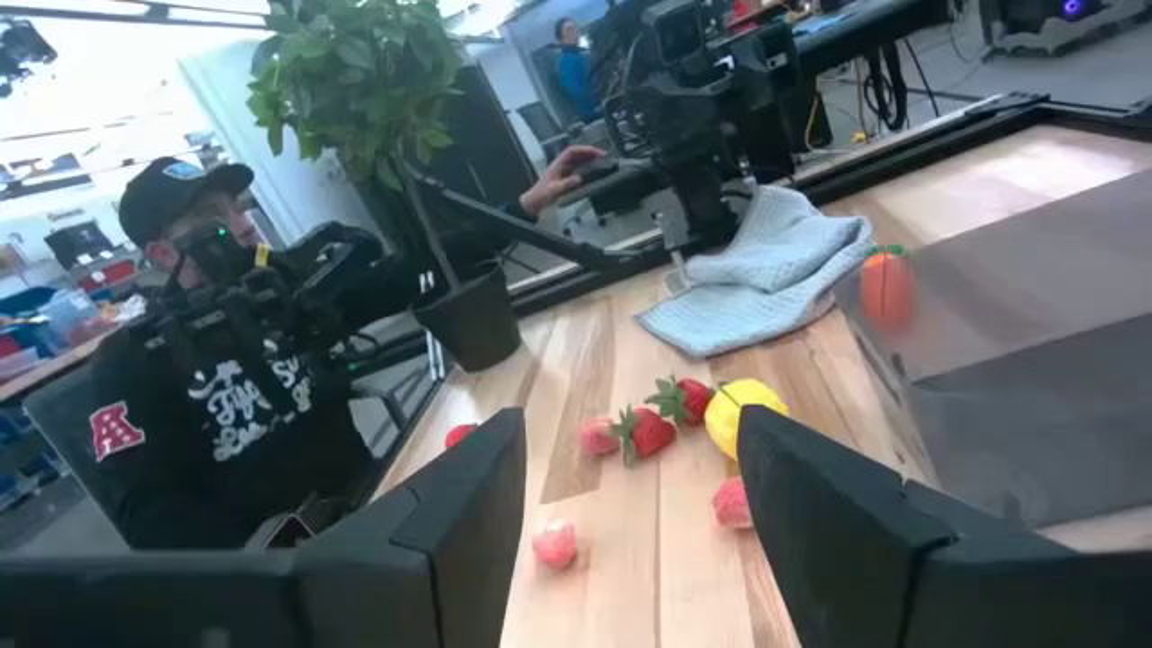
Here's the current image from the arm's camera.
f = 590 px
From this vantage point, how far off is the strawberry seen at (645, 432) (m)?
0.399m.
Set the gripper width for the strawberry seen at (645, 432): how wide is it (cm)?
3.2cm.
